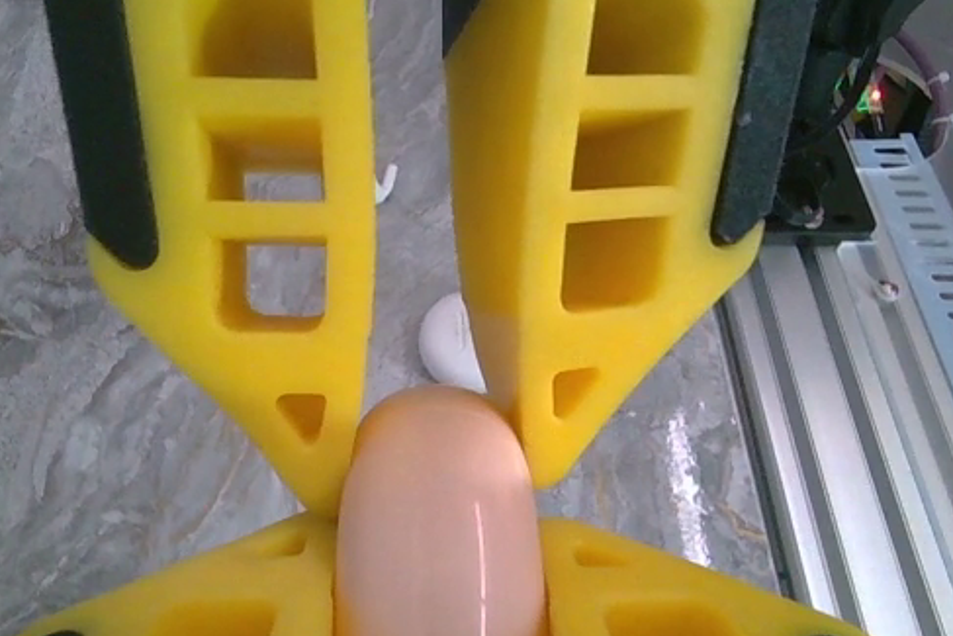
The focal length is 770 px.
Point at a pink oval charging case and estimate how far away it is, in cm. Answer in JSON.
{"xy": [443, 574], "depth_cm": 6.2}
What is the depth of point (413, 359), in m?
0.35
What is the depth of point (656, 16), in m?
0.07
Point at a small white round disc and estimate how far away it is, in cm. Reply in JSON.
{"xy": [453, 339], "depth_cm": 33.8}
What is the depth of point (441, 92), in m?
0.45
